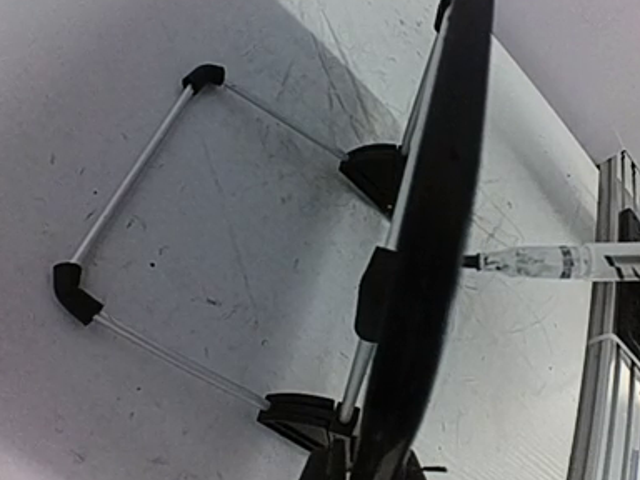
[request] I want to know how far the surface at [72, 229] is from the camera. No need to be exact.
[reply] Around 22cm
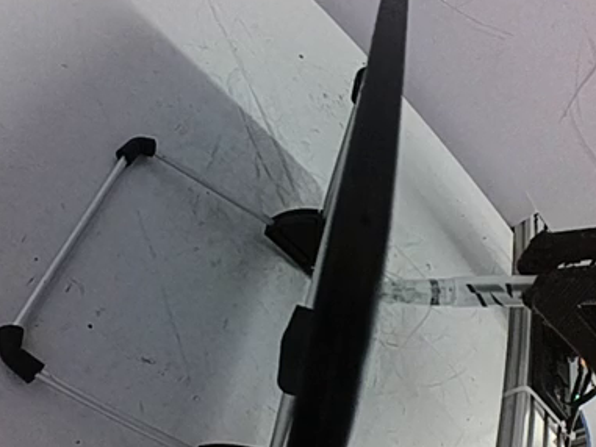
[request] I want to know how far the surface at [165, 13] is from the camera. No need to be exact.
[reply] Around 38cm
